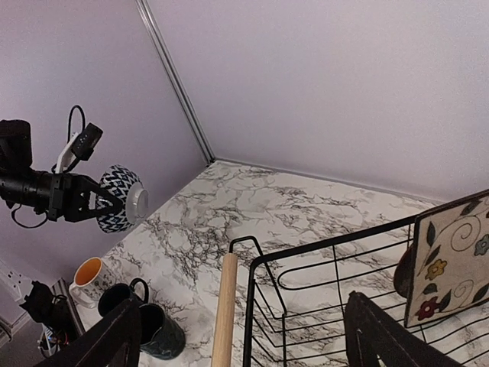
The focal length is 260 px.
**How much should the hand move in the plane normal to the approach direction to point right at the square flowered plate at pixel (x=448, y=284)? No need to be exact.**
Right: 287 mm, then down: 152 mm.

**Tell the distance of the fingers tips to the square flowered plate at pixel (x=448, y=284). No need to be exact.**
342 mm.

